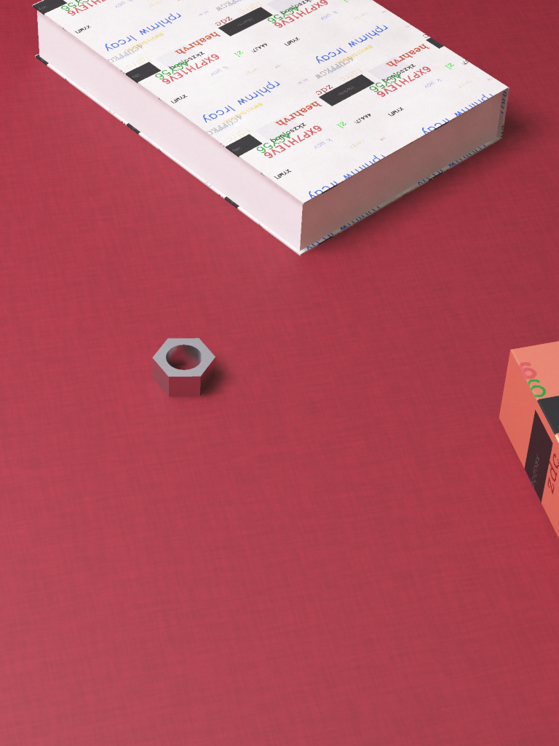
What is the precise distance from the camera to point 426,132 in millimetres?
1039

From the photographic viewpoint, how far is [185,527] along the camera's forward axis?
889 millimetres

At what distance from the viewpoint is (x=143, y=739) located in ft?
2.655

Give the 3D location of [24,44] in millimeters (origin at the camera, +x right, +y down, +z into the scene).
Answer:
(-145, -186, 1139)

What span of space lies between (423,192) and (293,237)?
0.084 meters

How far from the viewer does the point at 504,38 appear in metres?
1.162

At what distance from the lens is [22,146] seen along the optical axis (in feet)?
3.523

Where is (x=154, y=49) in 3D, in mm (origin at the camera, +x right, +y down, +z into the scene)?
(-67, -174, 1082)

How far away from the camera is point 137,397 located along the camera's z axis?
94.5 centimetres

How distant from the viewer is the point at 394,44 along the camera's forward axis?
109.3 cm

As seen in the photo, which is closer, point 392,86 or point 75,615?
point 75,615

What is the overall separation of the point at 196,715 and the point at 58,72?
0.439m

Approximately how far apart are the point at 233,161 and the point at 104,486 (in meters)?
0.209

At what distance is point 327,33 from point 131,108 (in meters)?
0.116

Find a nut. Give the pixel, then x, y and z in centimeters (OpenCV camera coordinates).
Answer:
(186, 356), at (-4.4, -0.8, 95.7)

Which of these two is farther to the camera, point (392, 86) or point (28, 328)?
point (392, 86)

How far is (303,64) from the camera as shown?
42.42 inches
